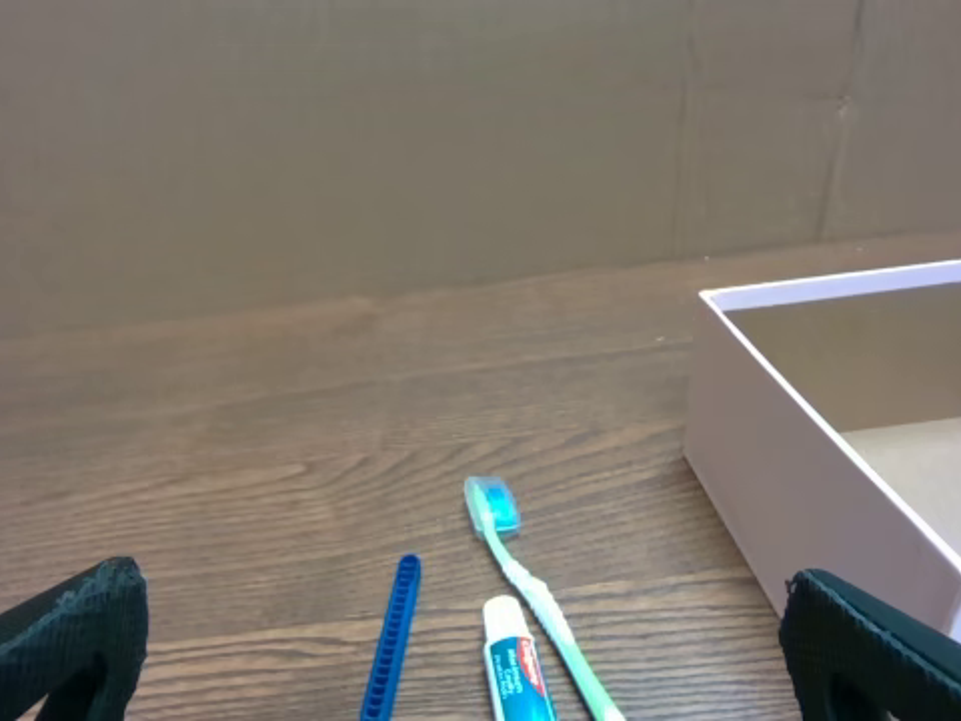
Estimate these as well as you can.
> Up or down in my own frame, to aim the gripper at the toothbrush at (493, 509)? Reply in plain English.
In the gripper frame, the vertical direction toward the toothbrush at (493, 509) is down.
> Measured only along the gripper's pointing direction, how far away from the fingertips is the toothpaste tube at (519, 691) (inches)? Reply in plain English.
Only counting the approach direction, the toothpaste tube at (519, 691) is forward of the fingertip plane by 3.5 in.
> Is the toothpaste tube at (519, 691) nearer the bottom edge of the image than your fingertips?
Yes.
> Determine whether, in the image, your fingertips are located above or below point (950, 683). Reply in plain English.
The fingertips appear above point (950, 683) in the image.
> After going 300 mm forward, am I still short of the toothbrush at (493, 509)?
No
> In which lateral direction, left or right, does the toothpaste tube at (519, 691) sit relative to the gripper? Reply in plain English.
In the photo, the toothpaste tube at (519, 691) is found to the right of the gripper.
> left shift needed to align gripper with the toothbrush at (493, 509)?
No
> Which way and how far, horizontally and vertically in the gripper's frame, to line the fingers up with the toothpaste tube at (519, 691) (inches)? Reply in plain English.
To center the toothpaste tube at (519, 691) on the tool axis, the gripper moves 0.7 in right and 5.5 in down.
